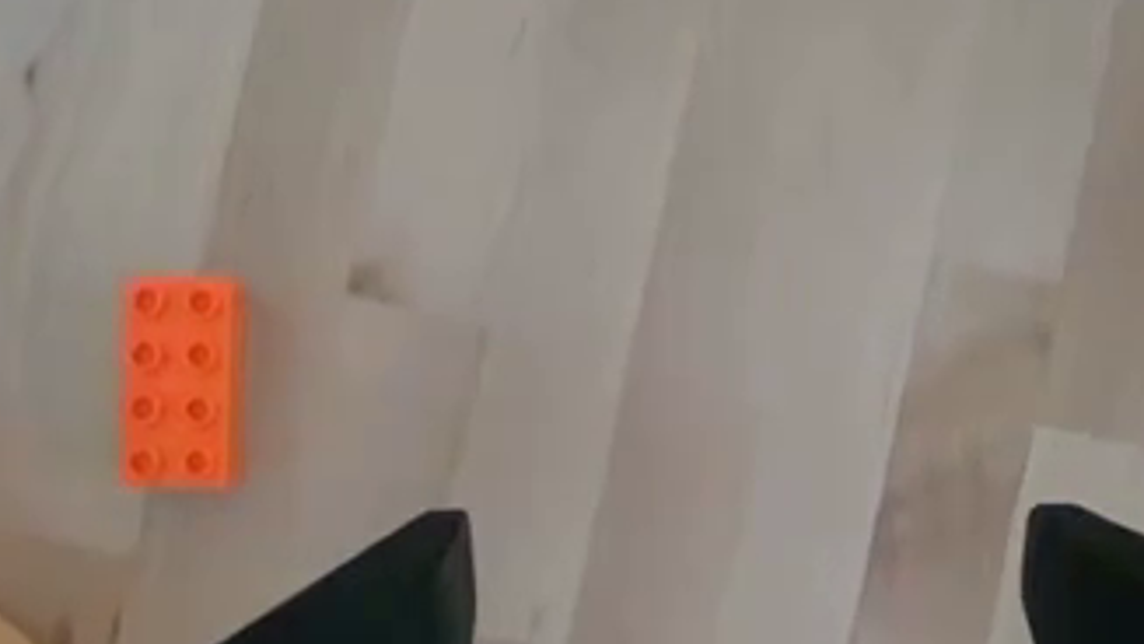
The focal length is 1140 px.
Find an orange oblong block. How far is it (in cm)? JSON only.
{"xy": [180, 309], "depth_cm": 34.3}
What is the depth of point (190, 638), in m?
0.363
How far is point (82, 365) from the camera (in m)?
0.359
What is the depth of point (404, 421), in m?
0.370
